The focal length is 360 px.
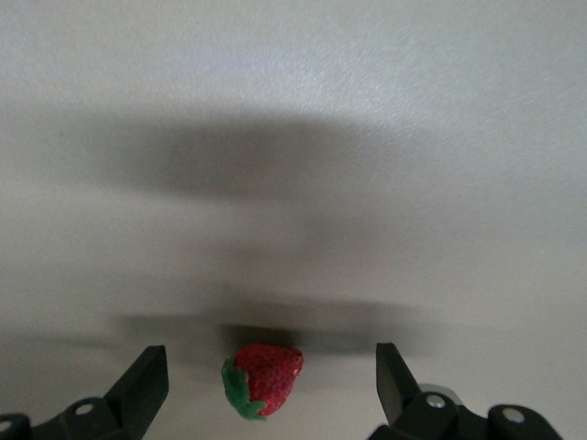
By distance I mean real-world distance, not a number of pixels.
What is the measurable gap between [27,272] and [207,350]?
90 millimetres

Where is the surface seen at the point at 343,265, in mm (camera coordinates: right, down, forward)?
(21, 20, 160)

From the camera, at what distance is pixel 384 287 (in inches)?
6.43

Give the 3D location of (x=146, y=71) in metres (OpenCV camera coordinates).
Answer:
(-0.058, -0.059, 0.138)

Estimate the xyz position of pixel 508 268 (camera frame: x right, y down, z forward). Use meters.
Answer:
(0.097, 0.021, 0.161)

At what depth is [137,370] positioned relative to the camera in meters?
0.126

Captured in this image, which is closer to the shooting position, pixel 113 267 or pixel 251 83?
pixel 251 83

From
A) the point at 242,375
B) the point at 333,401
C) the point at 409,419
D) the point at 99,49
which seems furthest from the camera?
the point at 333,401

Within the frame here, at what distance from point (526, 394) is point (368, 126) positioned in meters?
0.160

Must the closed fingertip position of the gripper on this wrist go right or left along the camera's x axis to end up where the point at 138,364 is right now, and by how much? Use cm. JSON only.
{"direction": "left", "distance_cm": 4.7}

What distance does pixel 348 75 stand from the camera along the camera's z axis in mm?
139

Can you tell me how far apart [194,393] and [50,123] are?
0.141m

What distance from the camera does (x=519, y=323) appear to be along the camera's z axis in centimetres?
16.9

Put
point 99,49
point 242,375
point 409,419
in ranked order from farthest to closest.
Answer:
1. point 242,375
2. point 99,49
3. point 409,419

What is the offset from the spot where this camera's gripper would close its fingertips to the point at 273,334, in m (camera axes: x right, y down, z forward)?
(0.000, -0.005, 0.007)

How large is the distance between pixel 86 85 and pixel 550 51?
0.181 metres

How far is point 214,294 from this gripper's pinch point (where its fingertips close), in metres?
0.037

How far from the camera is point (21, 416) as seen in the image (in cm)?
10.0

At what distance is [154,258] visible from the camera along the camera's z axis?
159 millimetres

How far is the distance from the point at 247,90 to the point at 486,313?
14.9 centimetres

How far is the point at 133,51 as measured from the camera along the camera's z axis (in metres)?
0.136

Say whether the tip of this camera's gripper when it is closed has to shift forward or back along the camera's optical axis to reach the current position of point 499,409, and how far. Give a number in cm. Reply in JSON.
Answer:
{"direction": "back", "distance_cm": 6.5}

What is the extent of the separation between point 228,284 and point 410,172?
0.309 ft

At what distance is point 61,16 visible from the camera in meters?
0.132

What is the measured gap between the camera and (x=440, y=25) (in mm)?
133

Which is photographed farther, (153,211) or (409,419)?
(153,211)

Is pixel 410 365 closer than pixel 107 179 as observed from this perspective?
No
